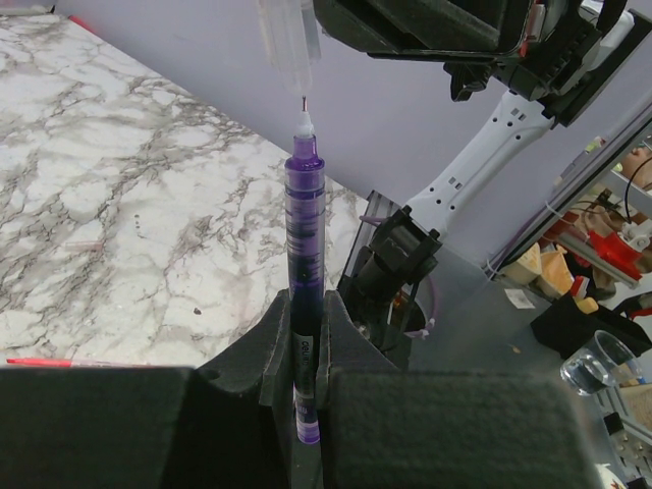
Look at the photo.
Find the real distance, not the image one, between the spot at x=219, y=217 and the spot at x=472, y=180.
0.344 metres
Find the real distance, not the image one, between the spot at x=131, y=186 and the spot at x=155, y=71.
0.385 metres
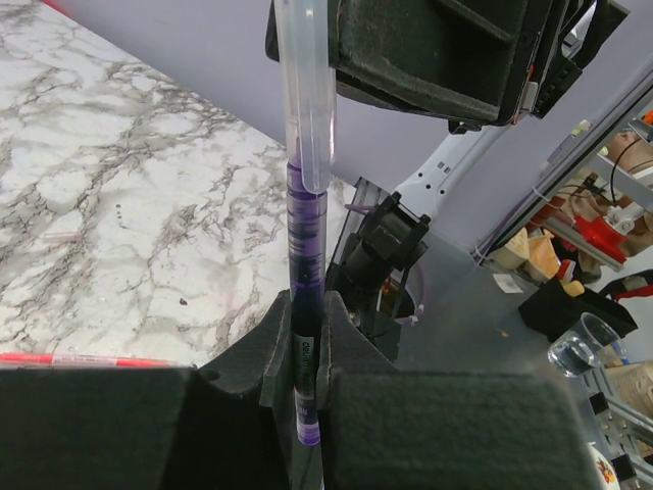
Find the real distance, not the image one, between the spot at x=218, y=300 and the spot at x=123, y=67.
0.524 metres
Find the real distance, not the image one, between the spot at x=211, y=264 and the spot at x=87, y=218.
0.147 metres
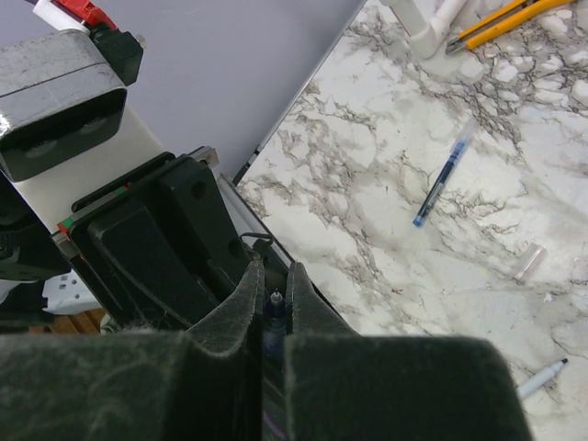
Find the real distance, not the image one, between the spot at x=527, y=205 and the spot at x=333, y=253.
0.240 metres
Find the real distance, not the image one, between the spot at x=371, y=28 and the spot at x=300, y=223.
0.337 metres
